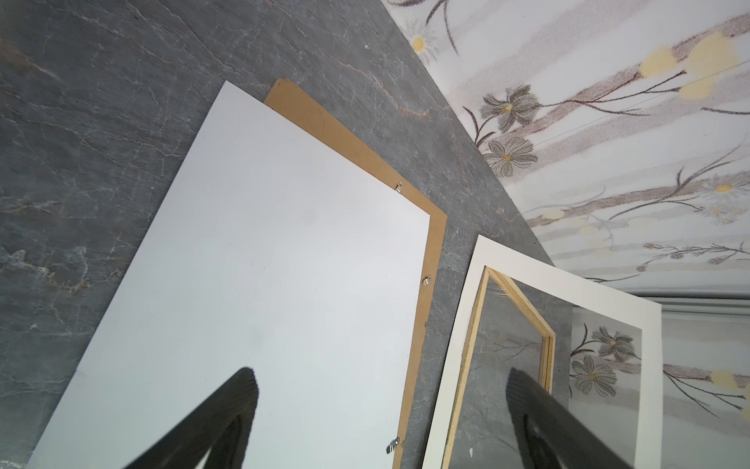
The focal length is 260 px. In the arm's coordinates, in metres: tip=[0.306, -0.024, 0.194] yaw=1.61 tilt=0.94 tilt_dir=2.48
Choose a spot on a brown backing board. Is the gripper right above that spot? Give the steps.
Brown backing board: at (287, 100)
Going straight down, the gripper lands at: (243, 328)
Error right in the picture ≈ 0.024 m
Error up in the picture ≈ 0.218 m
Picture right, in the arm's axes = (cos(yaw), sin(yaw)) = (cos(1.61), sin(1.61)) = (-0.039, 0.999)
Picture up, in the arm's axes = (-sin(yaw), cos(yaw)) = (-0.999, -0.039)
Move = error right × picture right + error up × picture up = 0.024 × (-0.039, 0.999) + 0.218 × (-0.999, -0.039) = (-0.219, 0.015) m
Goal = tip + move = (0.306, -0.024) + (-0.219, 0.015) = (0.087, -0.009) m
Length of the move = √((-0.219)² + 0.015²) = 0.220 m
Lined up (within 0.02 m)? 0.220 ≥ 0.02, so no
